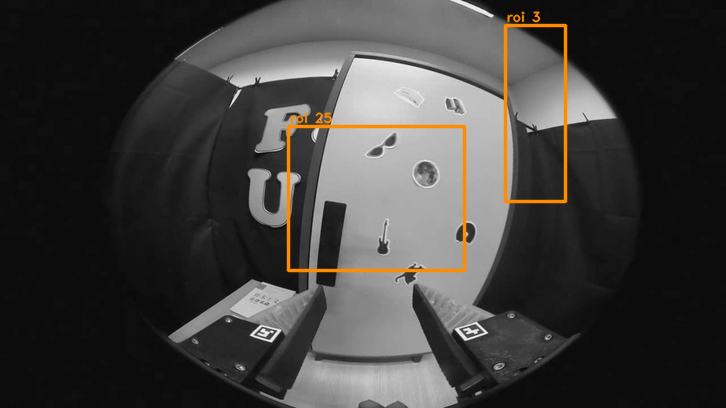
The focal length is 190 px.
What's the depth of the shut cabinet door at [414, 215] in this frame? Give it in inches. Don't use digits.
ten inches
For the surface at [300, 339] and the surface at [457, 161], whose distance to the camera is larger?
the surface at [457, 161]
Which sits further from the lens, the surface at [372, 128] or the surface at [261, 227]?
the surface at [261, 227]
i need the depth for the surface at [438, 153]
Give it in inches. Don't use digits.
ten inches
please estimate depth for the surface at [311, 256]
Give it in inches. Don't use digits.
ten inches
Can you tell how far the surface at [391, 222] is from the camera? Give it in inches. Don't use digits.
ten inches
